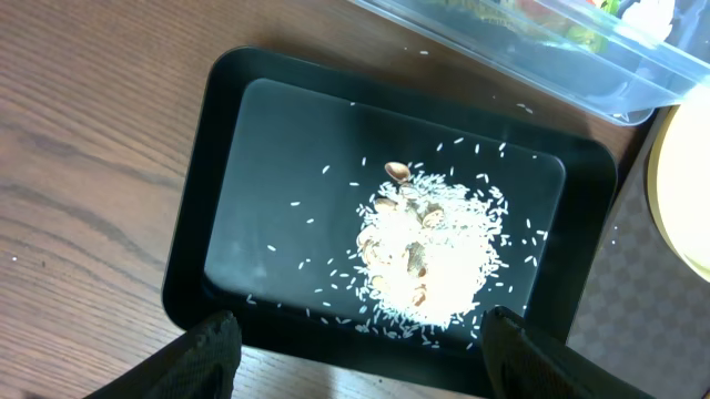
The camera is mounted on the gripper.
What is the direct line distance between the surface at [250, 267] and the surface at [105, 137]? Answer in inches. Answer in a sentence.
The surface at [250, 267] and the surface at [105, 137] are 5.5 inches apart.

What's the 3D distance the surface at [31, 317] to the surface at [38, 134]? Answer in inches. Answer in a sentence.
The distance separating the surface at [31, 317] and the surface at [38, 134] is roughly 5.4 inches.

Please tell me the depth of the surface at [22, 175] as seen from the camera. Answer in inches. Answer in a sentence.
The camera is separated from the surface at [22, 175] by 10.2 inches.

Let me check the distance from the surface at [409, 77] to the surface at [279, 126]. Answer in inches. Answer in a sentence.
The surface at [279, 126] lies at a distance from the surface at [409, 77] of about 4.0 inches.

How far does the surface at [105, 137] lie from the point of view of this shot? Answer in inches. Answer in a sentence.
The surface at [105, 137] has a depth from the camera of 10.2 inches.

